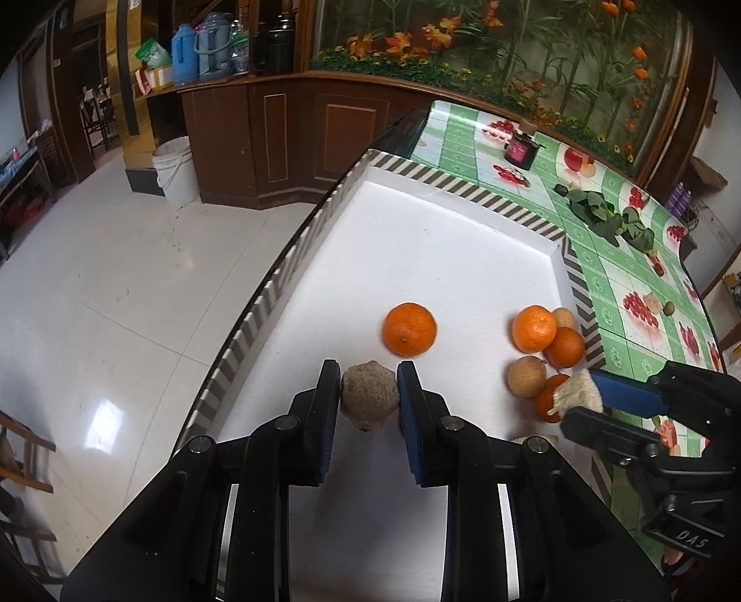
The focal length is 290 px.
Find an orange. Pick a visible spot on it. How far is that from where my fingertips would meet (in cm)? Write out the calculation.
Where the fingertips would meet: at (367, 377), depth ≈ 13.1 cm
Orange: at (410, 329), depth ≈ 15.1 cm
Forward = object depth − fingertip depth = 15.1 − 13.1 = 2.0 cm
Right of the fingertips ≈ 2.3 cm
Down from the fingertips ≈ -2.1 cm
Total distance = √(forward² + right² + down²) = √(2.0² + 2.3² + (-2.1)²) = 3.7 cm
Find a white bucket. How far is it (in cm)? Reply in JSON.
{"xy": [171, 159], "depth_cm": 118.2}
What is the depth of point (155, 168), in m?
1.269
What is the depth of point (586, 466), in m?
0.125
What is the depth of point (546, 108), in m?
0.887
